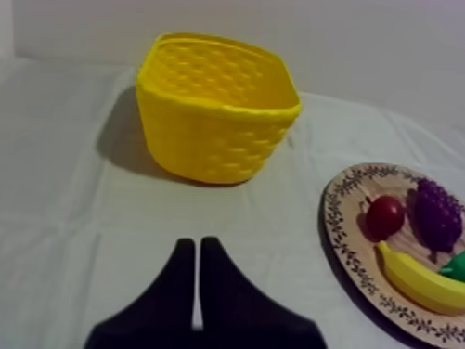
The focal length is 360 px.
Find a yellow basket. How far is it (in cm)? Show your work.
Pixel: (196, 134)
Endpoints: (136, 89), (286, 129)
Size in the image = √((286 - 136)² + (129 - 89)²) = 155 px
True size ≈ 16.9 cm
Depth = focal length · true size / size in the image = 360 · 16.9 / 155 = 39.3 cm
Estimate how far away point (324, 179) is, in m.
0.48
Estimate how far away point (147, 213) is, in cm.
38.4
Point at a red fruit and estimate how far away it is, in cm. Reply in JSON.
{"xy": [386, 211], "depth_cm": 38.1}
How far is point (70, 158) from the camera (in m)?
0.43
